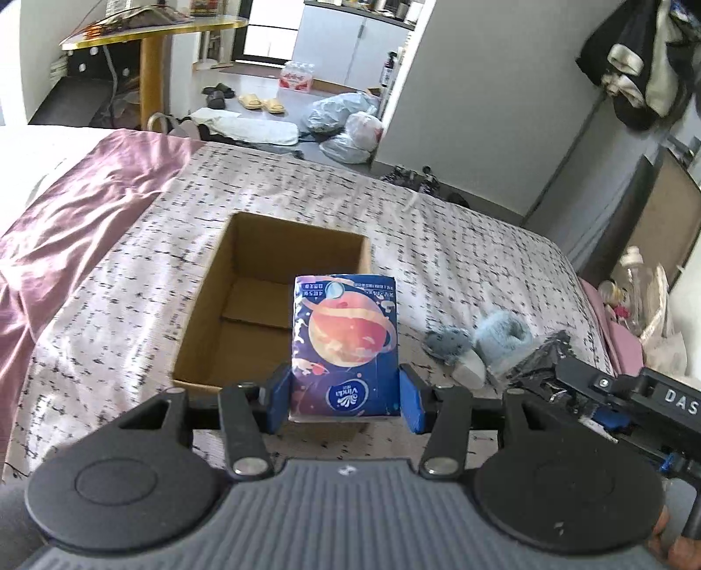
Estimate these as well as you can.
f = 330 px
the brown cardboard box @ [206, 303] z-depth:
26.8 cm
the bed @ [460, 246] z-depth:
55.4 cm
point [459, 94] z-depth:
118.1 cm
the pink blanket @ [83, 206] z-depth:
39.5 cm
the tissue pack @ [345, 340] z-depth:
13.1 cm
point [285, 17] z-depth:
209.4 cm
